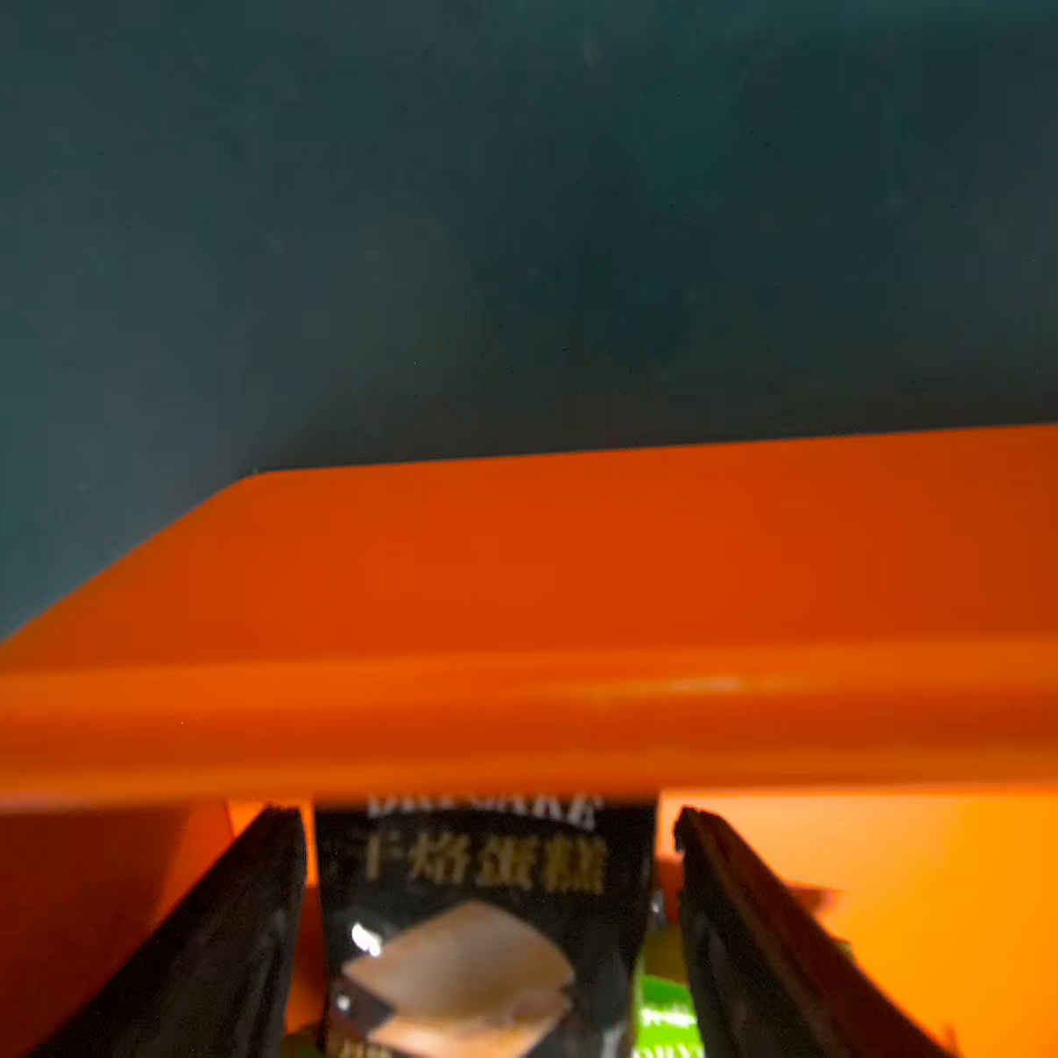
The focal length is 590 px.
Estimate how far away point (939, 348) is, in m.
0.08
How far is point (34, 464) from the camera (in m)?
0.09
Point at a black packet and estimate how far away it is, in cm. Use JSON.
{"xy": [484, 897], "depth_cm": 6.5}
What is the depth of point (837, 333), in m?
0.08
